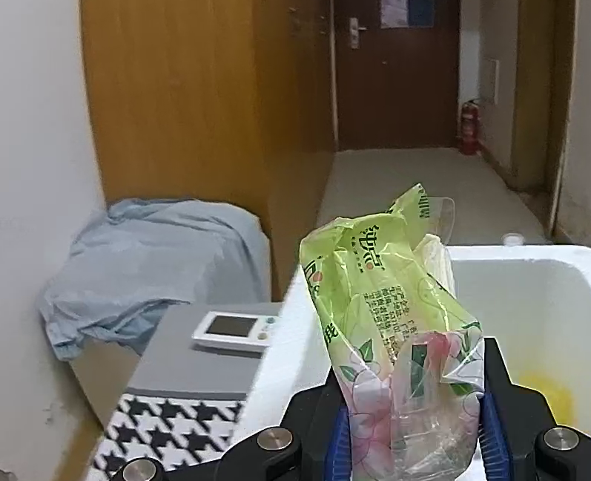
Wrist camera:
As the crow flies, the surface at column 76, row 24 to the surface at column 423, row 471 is 154.5 cm.
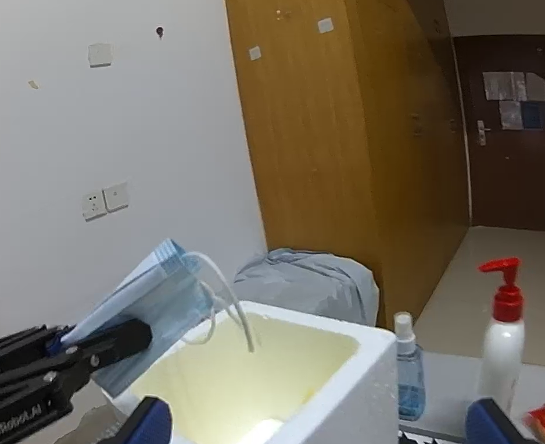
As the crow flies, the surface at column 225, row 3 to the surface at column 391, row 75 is 87.9 cm.
